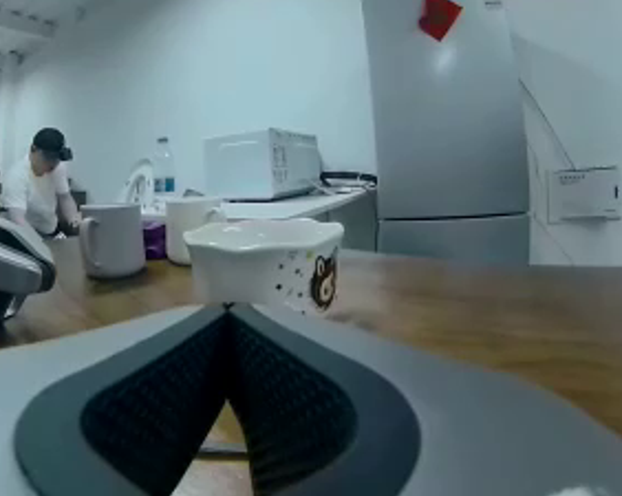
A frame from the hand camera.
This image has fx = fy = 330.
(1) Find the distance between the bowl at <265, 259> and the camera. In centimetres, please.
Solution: 16.9
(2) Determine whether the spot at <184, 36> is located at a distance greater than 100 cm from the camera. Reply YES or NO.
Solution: YES
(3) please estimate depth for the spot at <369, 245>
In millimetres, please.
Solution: 1510
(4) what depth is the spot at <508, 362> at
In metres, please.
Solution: 0.204
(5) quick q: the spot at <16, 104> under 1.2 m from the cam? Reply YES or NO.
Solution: NO
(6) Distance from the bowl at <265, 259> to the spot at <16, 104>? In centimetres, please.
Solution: 518.6
